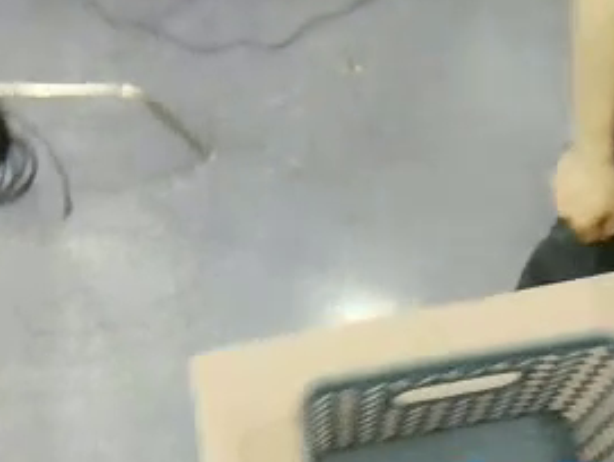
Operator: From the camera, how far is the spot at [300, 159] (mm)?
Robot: 1797 mm
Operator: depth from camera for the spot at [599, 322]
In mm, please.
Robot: 649 mm
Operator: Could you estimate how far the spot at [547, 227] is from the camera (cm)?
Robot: 172 cm
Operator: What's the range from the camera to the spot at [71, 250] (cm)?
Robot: 168 cm
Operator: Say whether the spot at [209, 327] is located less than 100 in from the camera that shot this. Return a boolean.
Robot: True
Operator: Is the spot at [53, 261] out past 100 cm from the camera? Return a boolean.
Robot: True
